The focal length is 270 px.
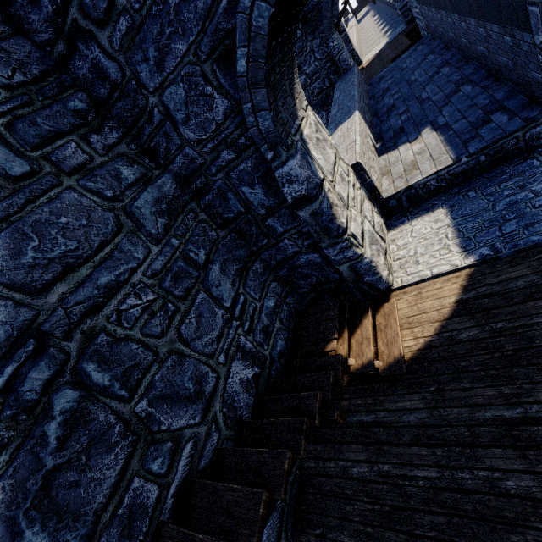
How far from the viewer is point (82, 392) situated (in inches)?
89.7

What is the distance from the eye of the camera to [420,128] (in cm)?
651

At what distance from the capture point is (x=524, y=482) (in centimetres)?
234

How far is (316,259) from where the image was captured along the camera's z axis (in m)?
4.52

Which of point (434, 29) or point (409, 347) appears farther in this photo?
point (434, 29)

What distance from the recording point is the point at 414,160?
584 cm

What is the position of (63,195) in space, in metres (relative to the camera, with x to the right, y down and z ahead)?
(-2.08, -0.76, 2.73)

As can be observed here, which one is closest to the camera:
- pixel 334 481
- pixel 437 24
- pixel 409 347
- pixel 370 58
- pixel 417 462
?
pixel 417 462

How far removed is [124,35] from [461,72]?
8.02m

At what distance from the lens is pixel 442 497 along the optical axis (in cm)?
262

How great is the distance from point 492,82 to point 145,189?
7.27m

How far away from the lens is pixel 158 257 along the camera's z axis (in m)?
3.28

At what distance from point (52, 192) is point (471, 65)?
930 cm

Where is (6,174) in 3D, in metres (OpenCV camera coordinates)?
(-2.37, -0.87, 2.43)

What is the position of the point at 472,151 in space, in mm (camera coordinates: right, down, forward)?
(3540, -2109, 4770)

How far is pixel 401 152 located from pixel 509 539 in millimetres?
6568

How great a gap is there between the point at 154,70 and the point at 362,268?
363cm

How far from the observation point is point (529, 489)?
2293 mm

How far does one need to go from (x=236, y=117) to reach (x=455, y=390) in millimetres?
4042

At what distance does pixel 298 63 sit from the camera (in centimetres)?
1232

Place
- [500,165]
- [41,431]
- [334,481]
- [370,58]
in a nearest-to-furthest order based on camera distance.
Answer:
1. [41,431]
2. [334,481]
3. [500,165]
4. [370,58]

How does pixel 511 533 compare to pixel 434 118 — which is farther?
pixel 434 118

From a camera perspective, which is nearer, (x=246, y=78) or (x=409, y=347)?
(x=246, y=78)
